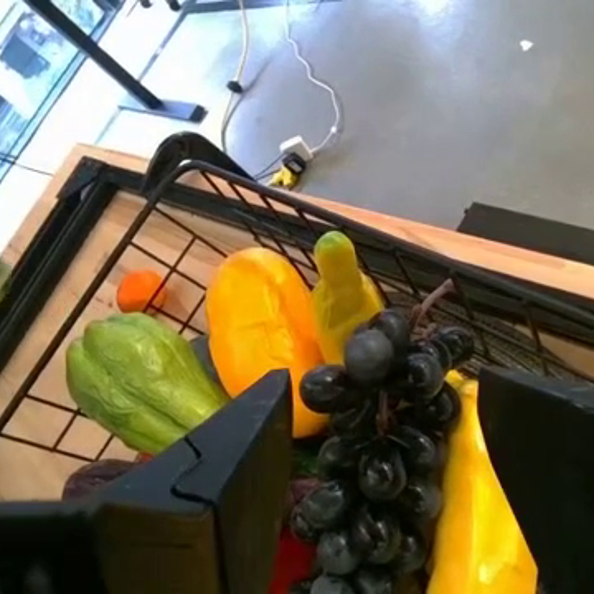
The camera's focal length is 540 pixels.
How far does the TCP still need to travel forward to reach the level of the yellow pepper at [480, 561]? 1.7 in.
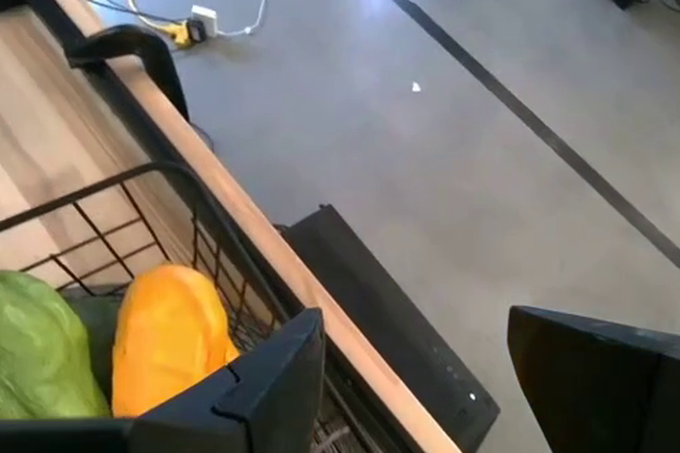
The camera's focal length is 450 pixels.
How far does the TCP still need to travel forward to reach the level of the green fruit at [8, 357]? 2.7 in.
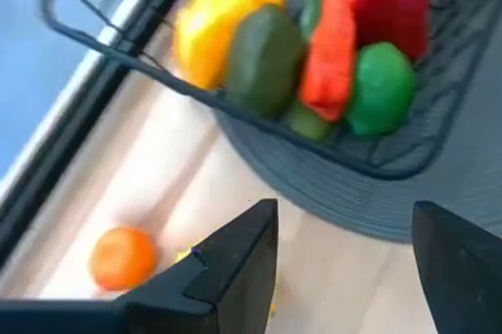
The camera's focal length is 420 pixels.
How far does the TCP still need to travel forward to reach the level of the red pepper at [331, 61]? 6.6 in.
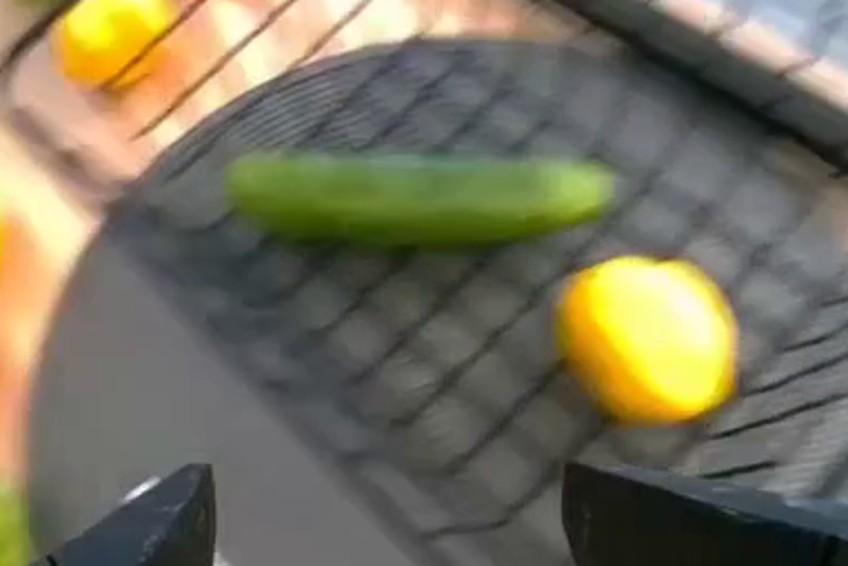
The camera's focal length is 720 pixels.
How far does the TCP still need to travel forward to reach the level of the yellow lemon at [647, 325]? 6.2 in.
